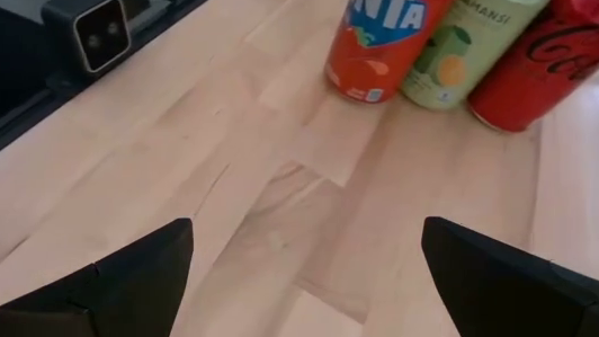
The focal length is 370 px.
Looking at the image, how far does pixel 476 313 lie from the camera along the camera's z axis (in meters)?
0.09

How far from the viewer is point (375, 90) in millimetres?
295

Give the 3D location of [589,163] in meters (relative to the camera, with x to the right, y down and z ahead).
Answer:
(0.263, -0.004, 0.344)

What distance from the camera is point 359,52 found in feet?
0.89

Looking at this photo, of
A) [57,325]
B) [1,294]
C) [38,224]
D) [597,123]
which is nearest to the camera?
[57,325]

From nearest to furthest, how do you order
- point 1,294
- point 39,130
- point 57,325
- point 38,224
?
point 57,325
point 1,294
point 38,224
point 39,130

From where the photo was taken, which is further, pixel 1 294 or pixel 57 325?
pixel 1 294

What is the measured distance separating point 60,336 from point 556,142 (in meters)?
0.41

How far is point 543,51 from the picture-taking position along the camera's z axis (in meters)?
0.27

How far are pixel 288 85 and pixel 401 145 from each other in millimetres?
105

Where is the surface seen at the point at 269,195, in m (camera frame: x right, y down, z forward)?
(-0.020, 0.018, 0.244)

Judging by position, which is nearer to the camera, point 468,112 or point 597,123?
point 468,112

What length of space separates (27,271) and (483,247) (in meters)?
0.21

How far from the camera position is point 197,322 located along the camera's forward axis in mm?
190

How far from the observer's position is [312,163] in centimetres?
26.7

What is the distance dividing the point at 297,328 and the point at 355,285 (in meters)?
0.04

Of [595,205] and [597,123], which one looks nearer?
[595,205]

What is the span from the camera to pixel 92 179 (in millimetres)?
219

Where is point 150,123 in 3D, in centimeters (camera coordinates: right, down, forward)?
(-10.6, -3.2, 25.2)

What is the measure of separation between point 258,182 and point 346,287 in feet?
0.29

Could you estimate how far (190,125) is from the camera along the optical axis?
10.22 inches

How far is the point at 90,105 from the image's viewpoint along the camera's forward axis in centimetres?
24.8

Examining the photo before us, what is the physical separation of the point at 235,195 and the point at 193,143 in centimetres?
5.0
